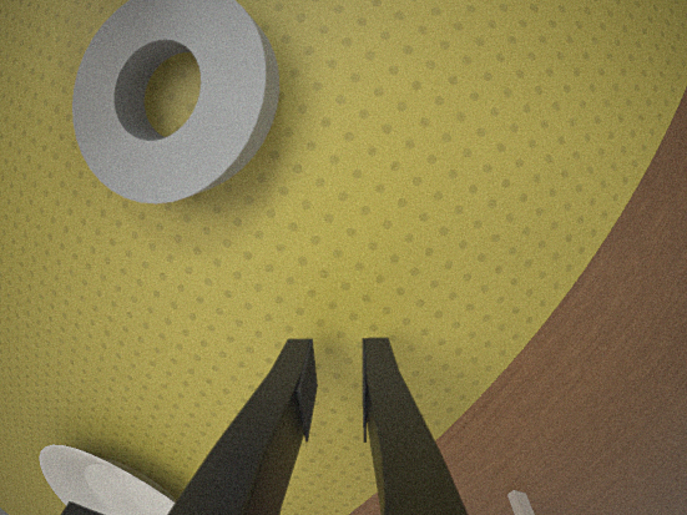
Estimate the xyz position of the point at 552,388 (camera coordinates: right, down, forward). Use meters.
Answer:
(0.744, 0.463, 1.069)

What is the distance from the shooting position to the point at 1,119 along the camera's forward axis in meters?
0.108

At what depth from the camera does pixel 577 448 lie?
1.179 m

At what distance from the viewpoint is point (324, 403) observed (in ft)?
0.477

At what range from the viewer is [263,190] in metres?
0.118

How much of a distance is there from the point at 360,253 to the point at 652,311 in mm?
1426

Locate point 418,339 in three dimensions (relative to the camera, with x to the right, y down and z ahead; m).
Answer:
(0.029, 0.032, 0.134)

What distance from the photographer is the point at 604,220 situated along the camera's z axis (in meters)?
0.117

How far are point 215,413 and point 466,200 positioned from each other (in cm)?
14.2

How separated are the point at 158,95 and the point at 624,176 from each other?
18.0 cm

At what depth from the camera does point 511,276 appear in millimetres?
125

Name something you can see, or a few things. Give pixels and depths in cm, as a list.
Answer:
- plate (105, 486): 17.7 cm

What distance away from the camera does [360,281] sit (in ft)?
0.419

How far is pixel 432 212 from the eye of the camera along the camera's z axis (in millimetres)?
119

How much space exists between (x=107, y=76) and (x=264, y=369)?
125 mm
